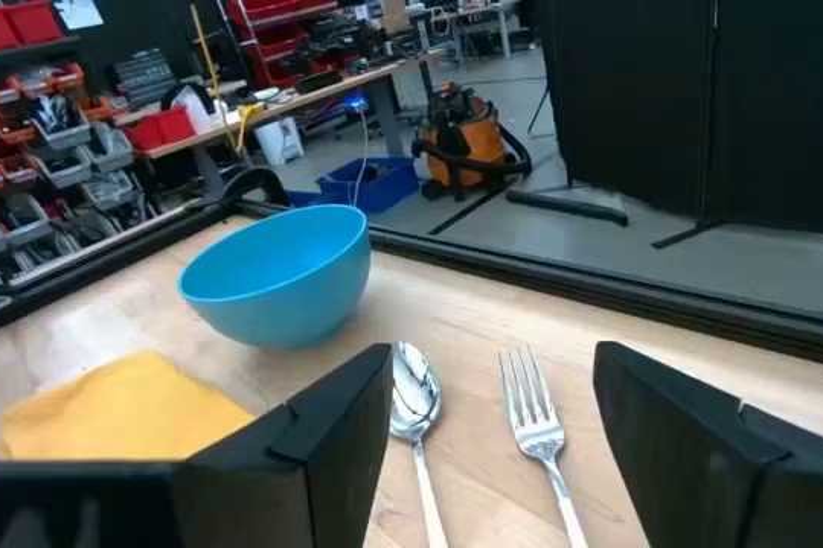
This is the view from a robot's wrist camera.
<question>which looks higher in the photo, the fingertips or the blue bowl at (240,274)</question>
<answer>The blue bowl at (240,274) is higher in the photo.</answer>
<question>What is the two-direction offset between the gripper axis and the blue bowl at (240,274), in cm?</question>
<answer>To center the blue bowl at (240,274) on the tool axis, the gripper moves 18.6 cm left and 9.0 cm down.</answer>
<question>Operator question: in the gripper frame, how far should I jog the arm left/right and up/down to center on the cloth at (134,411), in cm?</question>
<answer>The in-plane displacement from the gripper axis to the cloth at (134,411) amounts to 23.2 cm left and 15.8 cm down.</answer>
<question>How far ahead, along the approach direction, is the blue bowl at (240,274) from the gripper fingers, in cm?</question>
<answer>Looks like 29.9 cm.</answer>
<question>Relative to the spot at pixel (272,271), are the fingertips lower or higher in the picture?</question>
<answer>The fingertips are lower in the picture.</answer>
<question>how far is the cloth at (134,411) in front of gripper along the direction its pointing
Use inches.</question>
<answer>Approximately 7.8 in.</answer>
